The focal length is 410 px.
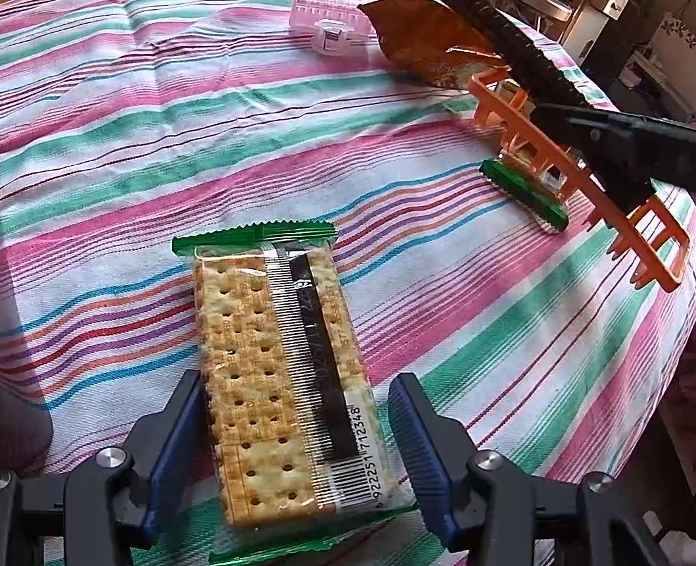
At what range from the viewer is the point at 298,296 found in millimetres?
125

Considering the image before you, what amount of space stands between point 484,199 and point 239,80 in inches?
6.27

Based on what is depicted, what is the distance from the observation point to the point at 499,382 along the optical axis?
14.9cm

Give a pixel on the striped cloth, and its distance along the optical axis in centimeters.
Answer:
(150,129), 17.4 centimeters

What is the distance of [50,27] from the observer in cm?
20.2

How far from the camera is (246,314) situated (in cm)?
11.7

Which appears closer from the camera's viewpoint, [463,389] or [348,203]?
[463,389]

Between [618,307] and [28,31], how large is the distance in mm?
456

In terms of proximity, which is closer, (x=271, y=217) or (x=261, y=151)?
(x=271, y=217)

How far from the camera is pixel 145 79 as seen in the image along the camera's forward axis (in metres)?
0.194

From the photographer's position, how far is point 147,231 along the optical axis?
0.467 ft

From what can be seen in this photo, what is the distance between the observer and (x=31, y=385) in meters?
0.091

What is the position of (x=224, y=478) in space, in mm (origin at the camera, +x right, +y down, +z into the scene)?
(-30, 50, 91)

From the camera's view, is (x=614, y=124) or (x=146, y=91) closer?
(x=614, y=124)

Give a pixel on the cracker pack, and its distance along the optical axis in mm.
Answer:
[280,378], 109 mm

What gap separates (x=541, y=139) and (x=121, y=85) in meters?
0.227

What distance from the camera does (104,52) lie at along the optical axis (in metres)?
0.199

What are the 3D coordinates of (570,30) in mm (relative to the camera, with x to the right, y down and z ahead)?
(1108, -1173, 1441)
